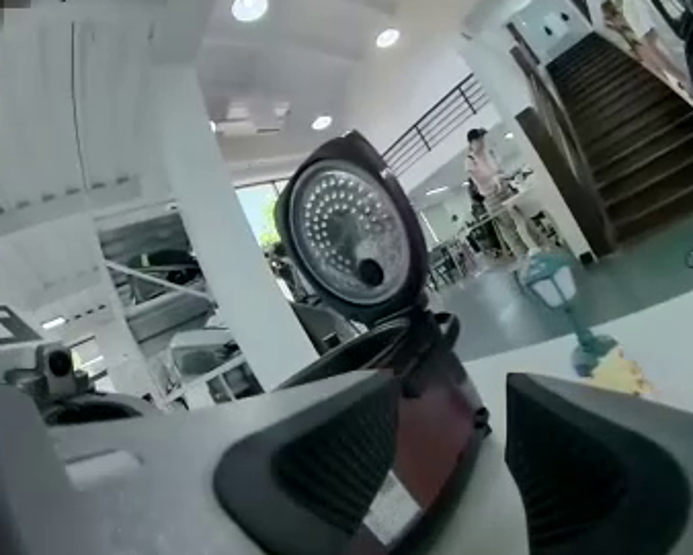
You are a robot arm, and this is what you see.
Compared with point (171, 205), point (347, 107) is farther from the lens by 17.6 feet.
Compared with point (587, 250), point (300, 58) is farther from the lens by 11.0 feet.
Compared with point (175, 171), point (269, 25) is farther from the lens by 8.8 feet.
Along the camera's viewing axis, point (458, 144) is 18.7 feet out.
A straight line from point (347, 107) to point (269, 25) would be 10.3 feet long.
